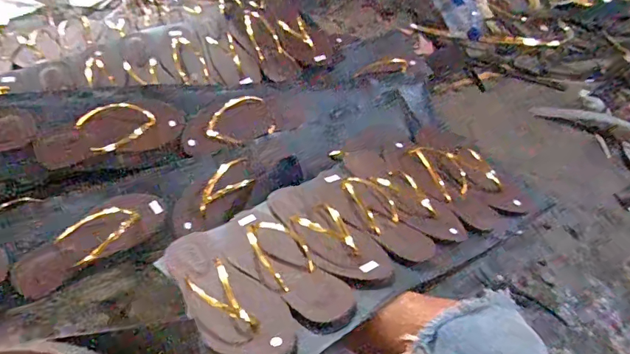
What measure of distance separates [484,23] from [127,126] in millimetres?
884

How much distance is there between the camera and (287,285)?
0.562m

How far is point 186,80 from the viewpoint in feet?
2.891

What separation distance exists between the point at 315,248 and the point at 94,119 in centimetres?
50.0

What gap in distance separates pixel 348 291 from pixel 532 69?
2.841ft

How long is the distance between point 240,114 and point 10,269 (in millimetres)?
461

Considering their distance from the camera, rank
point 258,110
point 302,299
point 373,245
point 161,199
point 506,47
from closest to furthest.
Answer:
point 302,299, point 373,245, point 161,199, point 258,110, point 506,47

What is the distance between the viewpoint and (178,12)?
1.061 m

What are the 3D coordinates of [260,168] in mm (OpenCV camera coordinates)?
(-102, -16, 835)

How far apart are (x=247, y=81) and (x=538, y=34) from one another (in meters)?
0.863

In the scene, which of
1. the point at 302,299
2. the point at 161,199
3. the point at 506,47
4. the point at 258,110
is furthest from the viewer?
the point at 506,47

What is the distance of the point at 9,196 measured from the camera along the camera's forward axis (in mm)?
757

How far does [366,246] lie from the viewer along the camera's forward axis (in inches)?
24.27

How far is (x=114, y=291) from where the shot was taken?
691 millimetres

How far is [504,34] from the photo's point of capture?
116.9cm

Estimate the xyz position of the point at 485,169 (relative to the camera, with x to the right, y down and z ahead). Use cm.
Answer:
(30.2, -1.4, 78.9)

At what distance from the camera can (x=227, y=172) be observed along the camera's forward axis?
2.686 ft

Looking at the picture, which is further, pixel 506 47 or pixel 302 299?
pixel 506 47

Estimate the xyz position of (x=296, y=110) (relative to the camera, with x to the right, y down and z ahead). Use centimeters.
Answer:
(-3.7, -13.6, 90.6)

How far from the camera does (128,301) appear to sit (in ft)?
2.256

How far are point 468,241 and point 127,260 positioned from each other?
1.872ft

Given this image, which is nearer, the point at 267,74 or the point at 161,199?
the point at 161,199
